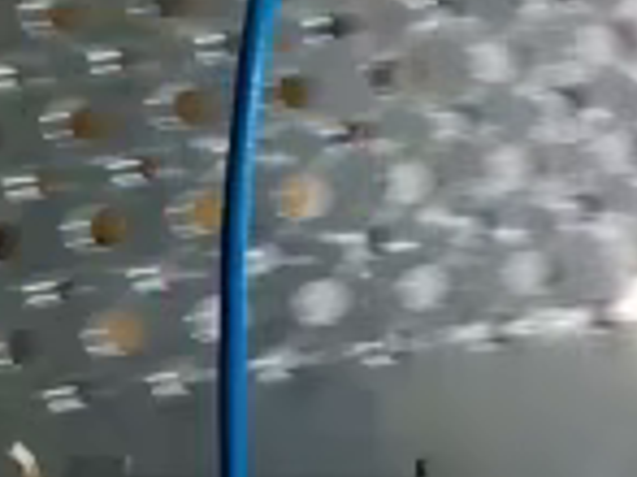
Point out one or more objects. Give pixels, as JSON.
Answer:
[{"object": "blue cable", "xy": [240, 192]}]

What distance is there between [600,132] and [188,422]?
3.71 inches

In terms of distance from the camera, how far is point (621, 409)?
249 mm

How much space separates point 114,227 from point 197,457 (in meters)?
0.046

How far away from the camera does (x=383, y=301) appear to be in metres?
0.246

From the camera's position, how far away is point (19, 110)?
243mm

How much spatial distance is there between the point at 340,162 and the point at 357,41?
0.022 metres

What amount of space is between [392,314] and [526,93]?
4.8 cm

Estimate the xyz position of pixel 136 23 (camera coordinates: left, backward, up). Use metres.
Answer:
(0.034, -0.245, 0.040)

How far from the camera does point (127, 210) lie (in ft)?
0.800

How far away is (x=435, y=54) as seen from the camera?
9.76 inches

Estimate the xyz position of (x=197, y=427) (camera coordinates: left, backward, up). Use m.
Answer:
(0.023, -0.244, -0.036)

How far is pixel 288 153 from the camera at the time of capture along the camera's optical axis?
0.807 feet

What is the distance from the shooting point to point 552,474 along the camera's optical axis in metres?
0.248

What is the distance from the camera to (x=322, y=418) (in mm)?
245
